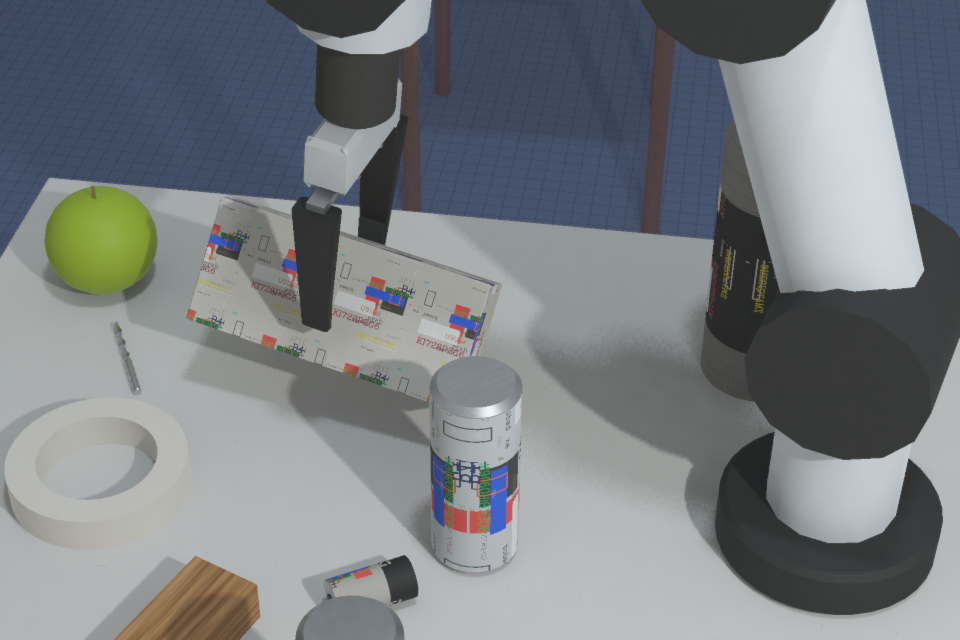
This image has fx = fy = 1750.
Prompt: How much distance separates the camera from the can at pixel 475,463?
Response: approximately 99.7 centimeters

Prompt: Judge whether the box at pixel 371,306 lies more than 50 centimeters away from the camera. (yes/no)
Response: yes

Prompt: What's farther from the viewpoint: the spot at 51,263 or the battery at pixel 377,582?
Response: the spot at 51,263

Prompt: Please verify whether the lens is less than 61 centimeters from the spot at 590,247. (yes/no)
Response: no

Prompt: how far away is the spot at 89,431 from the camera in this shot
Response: approximately 113.7 centimeters

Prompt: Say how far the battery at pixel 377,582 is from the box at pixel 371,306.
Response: approximately 19.0 centimeters

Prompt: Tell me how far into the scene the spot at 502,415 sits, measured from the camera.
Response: approximately 98.0 centimeters

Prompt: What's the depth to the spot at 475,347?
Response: approximately 111.9 centimeters

